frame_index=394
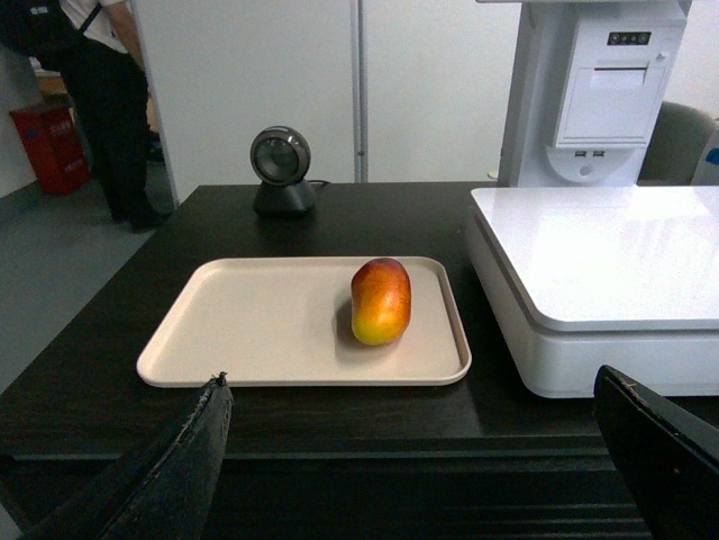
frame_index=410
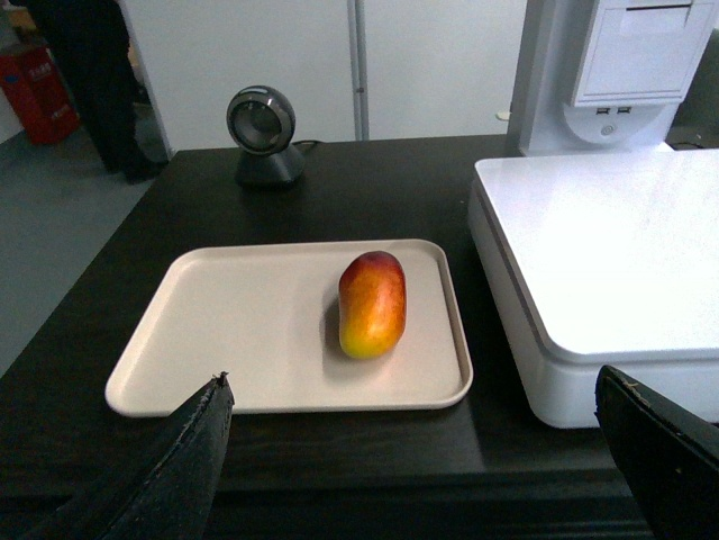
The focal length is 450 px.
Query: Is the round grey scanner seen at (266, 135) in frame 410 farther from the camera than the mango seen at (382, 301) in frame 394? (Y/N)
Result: Y.
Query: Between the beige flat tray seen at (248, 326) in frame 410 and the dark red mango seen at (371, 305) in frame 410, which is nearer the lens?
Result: The dark red mango.
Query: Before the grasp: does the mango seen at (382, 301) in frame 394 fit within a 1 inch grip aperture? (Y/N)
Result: N.
